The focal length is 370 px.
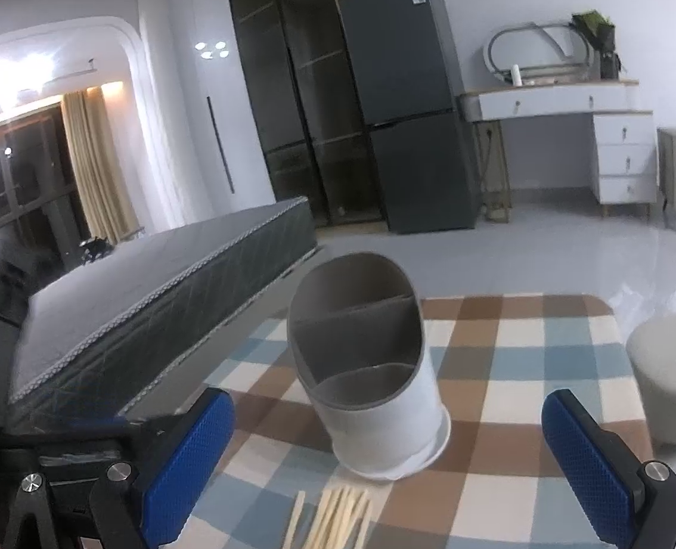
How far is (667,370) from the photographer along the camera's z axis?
41.9cm

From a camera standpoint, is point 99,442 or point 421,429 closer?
point 99,442

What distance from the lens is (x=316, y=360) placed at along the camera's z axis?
303 mm

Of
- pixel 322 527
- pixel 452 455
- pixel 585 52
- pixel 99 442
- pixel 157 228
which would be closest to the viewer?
pixel 99 442

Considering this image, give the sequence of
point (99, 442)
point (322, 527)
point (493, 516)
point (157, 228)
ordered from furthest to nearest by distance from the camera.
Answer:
1. point (157, 228)
2. point (322, 527)
3. point (493, 516)
4. point (99, 442)

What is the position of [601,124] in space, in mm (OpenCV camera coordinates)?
(1222, -741, 1306)

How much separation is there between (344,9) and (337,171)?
97.8 cm

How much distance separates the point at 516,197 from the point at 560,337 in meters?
1.974

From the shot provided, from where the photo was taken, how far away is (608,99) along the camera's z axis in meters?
1.232

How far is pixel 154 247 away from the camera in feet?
4.544

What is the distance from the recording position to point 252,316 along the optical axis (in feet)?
3.339

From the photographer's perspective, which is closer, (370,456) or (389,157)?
(370,456)

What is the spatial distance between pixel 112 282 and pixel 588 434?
1257 millimetres

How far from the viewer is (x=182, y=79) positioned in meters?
2.389

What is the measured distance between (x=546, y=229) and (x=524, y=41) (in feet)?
3.735

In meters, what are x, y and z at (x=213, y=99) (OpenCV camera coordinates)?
(-0.934, -1.248, 2.339)

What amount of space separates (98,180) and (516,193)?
4114 mm

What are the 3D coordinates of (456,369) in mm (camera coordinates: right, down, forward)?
(137, 112, 400)

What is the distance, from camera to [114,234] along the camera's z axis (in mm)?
3642

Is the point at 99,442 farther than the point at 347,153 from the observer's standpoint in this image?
No

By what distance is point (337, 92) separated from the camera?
192.0cm

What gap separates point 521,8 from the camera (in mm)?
1513

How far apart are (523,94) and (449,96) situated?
1.193 feet
